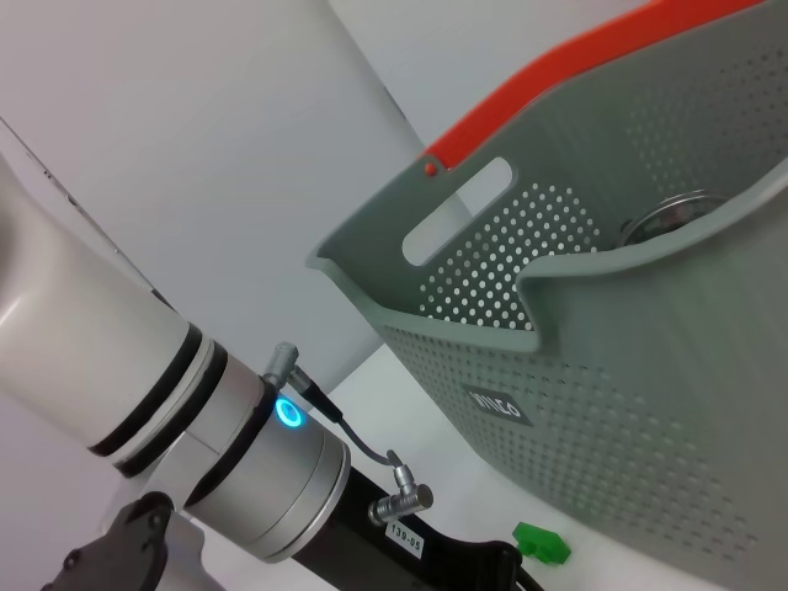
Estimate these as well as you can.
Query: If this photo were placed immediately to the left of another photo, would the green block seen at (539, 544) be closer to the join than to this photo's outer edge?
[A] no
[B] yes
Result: B
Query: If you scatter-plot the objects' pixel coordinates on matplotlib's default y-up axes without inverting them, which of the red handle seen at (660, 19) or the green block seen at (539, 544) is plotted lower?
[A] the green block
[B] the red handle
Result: B
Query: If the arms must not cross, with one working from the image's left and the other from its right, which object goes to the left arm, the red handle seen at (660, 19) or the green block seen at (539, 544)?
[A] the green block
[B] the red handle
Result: A
